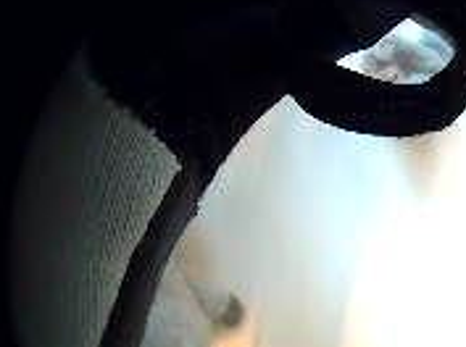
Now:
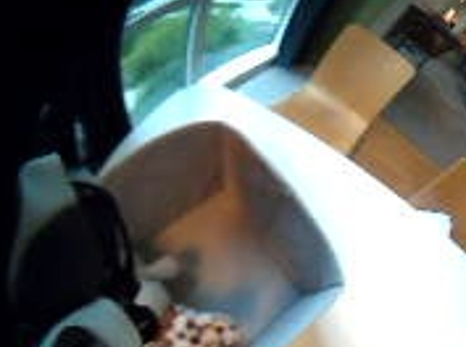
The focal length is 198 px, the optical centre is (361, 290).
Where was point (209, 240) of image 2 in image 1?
out of view
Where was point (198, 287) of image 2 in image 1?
out of view
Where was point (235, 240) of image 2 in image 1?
out of view
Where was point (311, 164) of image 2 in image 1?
out of view
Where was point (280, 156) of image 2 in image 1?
out of view
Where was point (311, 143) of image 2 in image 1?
out of view
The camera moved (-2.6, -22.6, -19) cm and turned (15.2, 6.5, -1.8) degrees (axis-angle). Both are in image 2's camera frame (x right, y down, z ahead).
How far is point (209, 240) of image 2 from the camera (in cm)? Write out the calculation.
In image 1: out of view, so can't triangulate
Depth: about 23.2 cm
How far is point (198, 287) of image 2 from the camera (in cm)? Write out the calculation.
In image 1: out of view, so can't triangulate
Depth: about 22.0 cm
